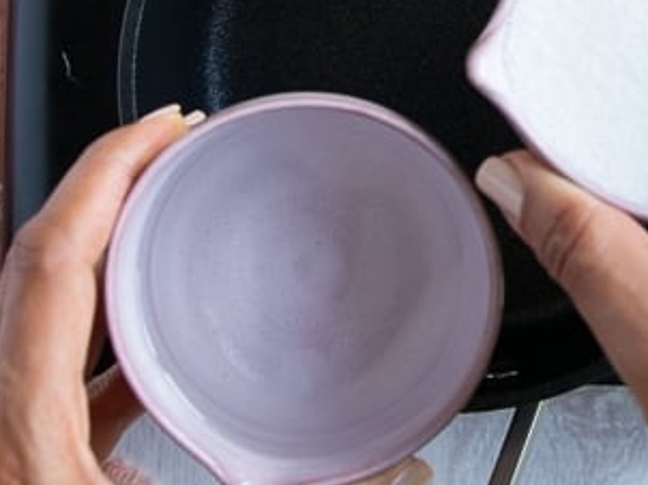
distance camera the empty lilac bowl at (303, 290)
No need to be exact. Spell it out.
six hundred eighty-four millimetres
distance camera the point at (52, 114)
No need to be exact. Spell it out.
seven hundred forty millimetres
distance camera the point at (537, 11)
No need to be exact. Spell it out.
six hundred thirty millimetres
